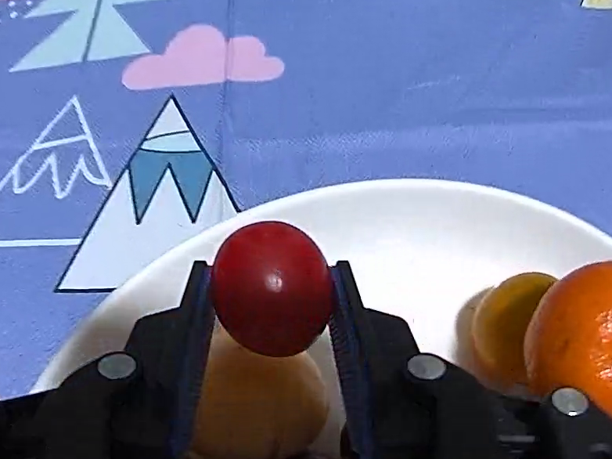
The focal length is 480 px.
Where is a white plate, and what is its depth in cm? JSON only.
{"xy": [401, 213], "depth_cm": 16.5}
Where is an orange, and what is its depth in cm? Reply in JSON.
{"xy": [600, 338], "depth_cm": 8.7}
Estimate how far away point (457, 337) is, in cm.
15.6
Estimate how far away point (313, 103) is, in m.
0.240
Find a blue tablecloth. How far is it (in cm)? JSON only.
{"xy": [394, 80], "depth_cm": 25.0}
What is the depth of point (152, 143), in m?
0.225
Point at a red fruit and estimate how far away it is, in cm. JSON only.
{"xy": [271, 287], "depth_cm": 10.3}
